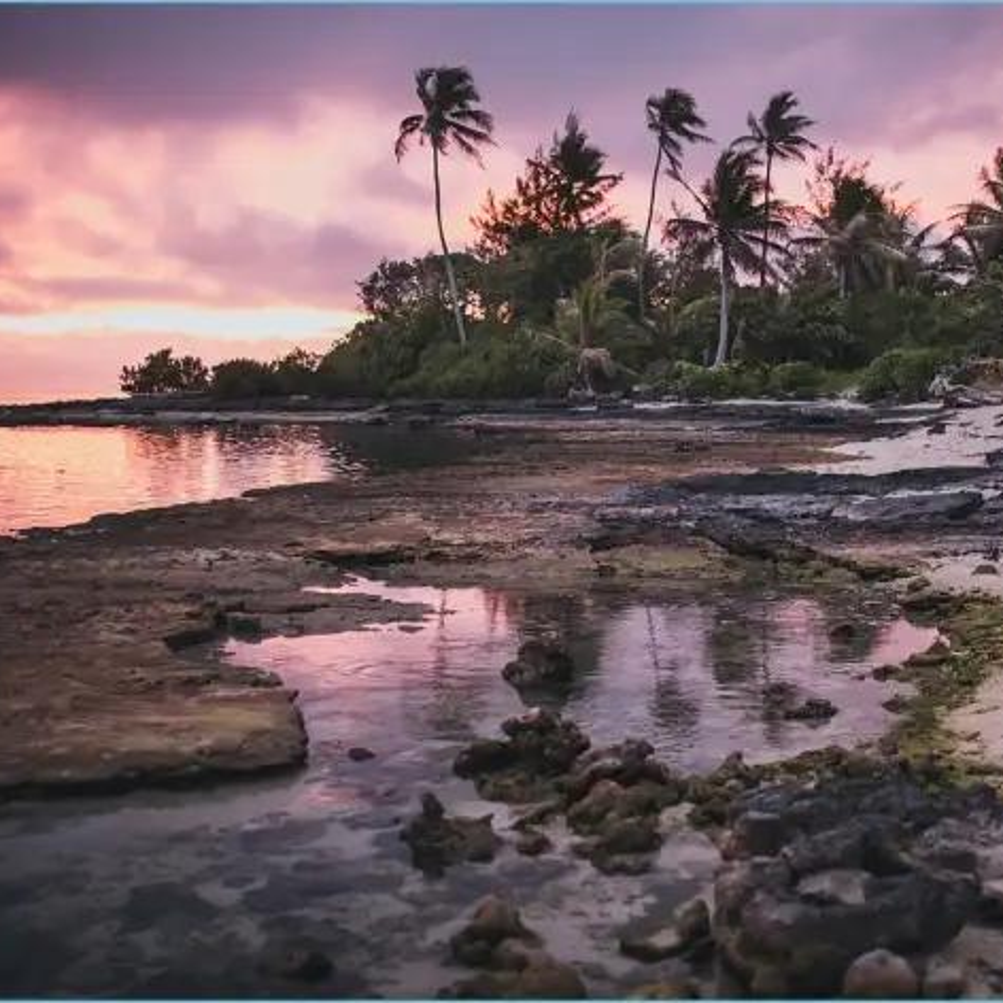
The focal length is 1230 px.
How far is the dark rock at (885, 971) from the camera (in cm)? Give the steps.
Endpoints: (841, 981), (920, 981)
Real size ~ 23.6 cm
Size in the image = 920 - 841 = 79 px
Depth = focal length * real size / size in the image = 1230 * 23.6 / 79 = 367.4 cm
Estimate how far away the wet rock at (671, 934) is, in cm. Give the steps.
Endpoints: (622, 954), (708, 905)
Real size ~ 33.5 cm
Size in the image = sqrt((708 - 622)**2 + (954 - 905)**2) = 99 px
Depth = focal length * real size / size in the image = 1230 * 33.5 / 99 = 416.2 cm
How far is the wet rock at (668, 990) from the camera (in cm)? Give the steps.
Endpoints: (627, 997), (700, 996)
Real size ~ 22.9 cm
Size in the image = sqrt((700 - 627)**2 + (997 - 996)**2) = 73 px
Depth = focal length * real size / size in the image = 1230 * 22.9 / 73 = 385.8 cm
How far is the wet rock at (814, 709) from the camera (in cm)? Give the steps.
Endpoints: (784, 711), (838, 709)
Real size ~ 31.5 cm
Size in the image = sqrt((838 - 784)**2 + (711 - 709)**2) = 54 px
Depth = focal length * real size / size in the image = 1230 * 31.5 / 54 = 717.5 cm
